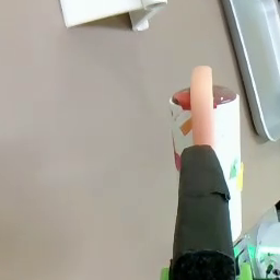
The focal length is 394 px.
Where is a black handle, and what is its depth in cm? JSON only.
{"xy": [201, 225], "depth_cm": 13.1}
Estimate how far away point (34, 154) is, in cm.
34.3
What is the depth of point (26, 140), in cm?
33.6
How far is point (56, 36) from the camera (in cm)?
37.3
